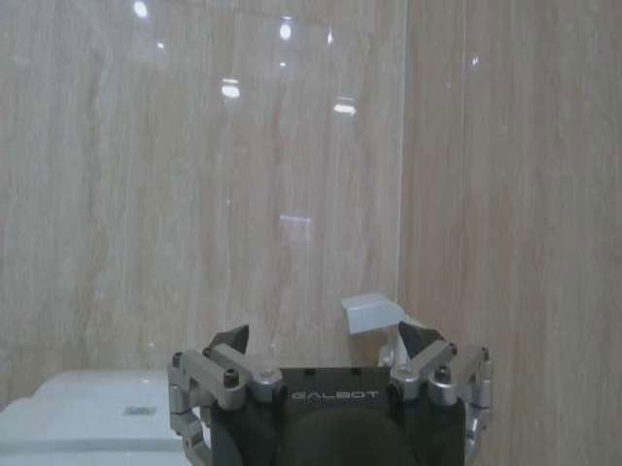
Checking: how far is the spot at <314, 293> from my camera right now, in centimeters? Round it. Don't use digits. seventy-three centimetres
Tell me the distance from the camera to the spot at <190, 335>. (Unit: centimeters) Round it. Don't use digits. seventy centimetres
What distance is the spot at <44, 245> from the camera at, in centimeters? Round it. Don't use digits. sixty-seven centimetres
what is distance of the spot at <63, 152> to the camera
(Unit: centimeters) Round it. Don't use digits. sixty-nine centimetres
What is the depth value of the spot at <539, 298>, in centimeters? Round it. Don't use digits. thirty-six centimetres
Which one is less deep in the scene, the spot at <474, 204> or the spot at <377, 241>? the spot at <474, 204>
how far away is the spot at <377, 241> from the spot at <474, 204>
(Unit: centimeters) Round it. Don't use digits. twenty-eight centimetres
